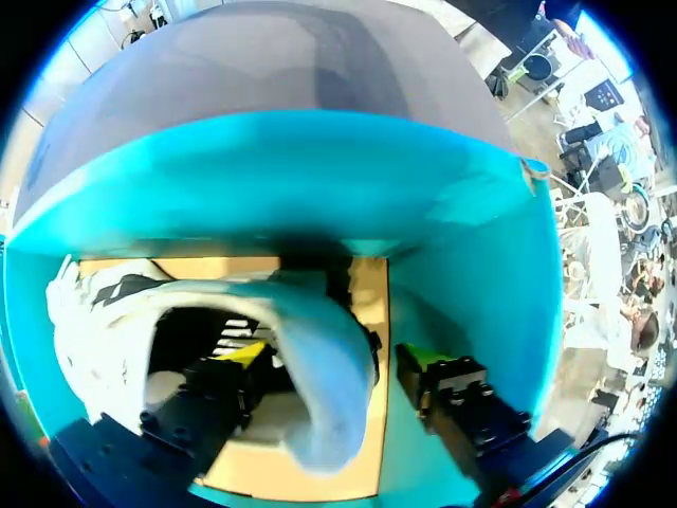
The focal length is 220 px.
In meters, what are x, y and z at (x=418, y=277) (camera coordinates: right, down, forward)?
(0.048, 0.011, 0.125)

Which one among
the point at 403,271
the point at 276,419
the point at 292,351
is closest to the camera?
the point at 292,351

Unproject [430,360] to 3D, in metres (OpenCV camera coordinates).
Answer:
(0.038, 0.041, 0.079)

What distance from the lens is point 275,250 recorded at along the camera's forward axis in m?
0.136

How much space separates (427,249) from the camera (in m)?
0.114

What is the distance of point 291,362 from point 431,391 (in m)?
0.051

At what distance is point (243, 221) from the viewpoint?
8.3cm

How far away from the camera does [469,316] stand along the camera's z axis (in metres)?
0.078

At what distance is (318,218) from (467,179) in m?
0.053

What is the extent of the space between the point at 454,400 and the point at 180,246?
0.519 feet

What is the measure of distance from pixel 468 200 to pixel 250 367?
0.313 ft

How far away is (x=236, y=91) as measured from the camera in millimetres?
181

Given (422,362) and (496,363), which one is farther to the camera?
(422,362)

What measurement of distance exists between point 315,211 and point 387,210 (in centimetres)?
2.5

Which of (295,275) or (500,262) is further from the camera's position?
(295,275)

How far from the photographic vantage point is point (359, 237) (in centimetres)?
10.9

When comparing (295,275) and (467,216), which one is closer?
(467,216)

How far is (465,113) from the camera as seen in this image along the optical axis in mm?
215

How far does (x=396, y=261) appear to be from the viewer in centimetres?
15.7

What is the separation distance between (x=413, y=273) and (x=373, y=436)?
0.158 meters

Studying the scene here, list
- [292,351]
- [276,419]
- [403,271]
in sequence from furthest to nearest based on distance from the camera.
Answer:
[403,271] → [276,419] → [292,351]

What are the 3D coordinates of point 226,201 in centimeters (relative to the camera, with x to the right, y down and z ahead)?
(-3.5, -1.8, 6.4)

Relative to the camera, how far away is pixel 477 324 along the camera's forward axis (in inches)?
2.85
